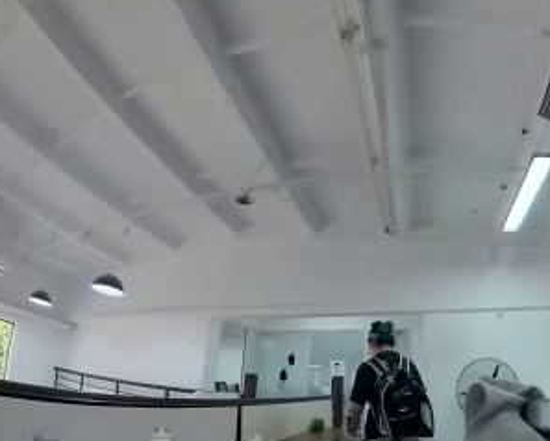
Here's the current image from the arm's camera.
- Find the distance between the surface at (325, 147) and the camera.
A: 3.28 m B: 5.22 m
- A
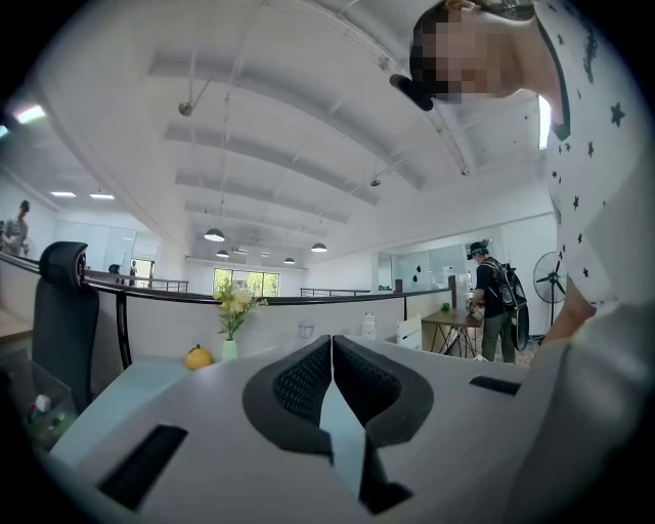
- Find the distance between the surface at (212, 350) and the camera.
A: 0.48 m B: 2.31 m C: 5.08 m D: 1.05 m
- A
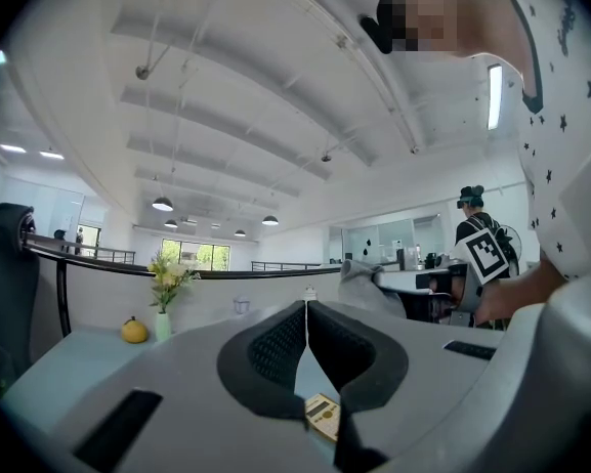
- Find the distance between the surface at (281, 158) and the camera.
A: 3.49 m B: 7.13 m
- A
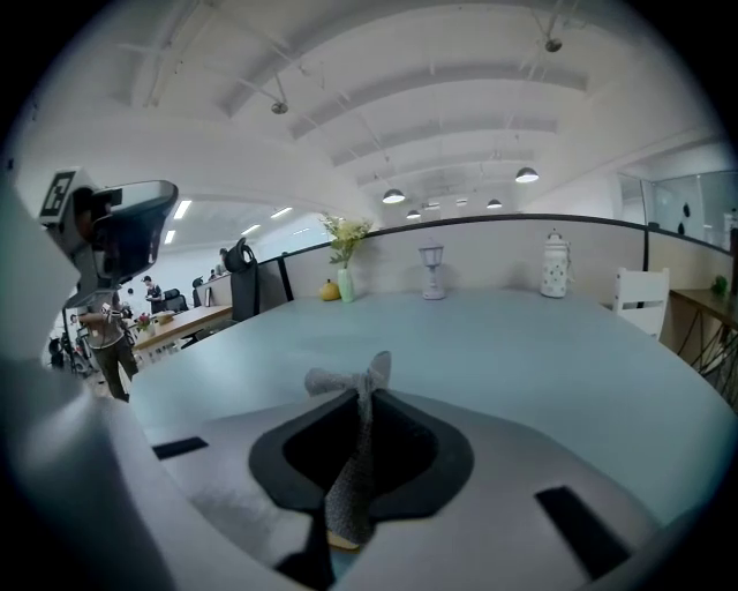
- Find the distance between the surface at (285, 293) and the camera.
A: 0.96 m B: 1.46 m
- A
